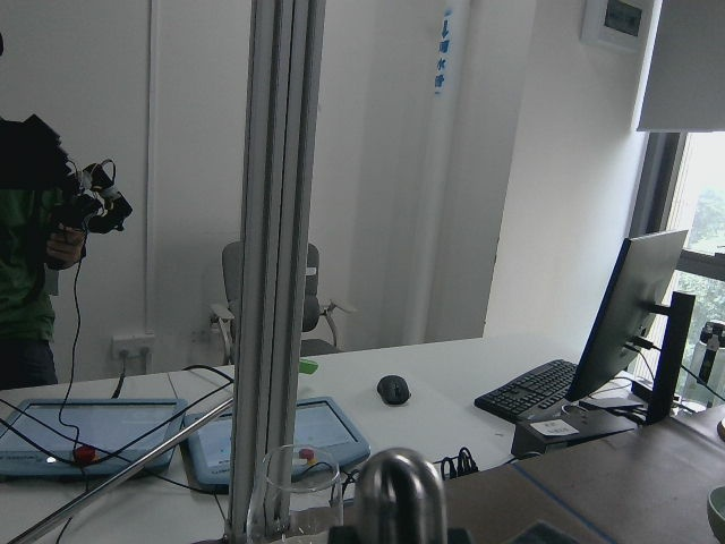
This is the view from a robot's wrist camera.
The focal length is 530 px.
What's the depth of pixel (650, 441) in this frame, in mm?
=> 919 mm
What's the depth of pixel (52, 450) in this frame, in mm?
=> 847 mm
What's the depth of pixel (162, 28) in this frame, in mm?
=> 2139 mm
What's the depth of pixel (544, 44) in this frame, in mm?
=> 2249 mm
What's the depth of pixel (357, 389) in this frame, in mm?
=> 1244 mm
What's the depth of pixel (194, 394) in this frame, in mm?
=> 1139 mm
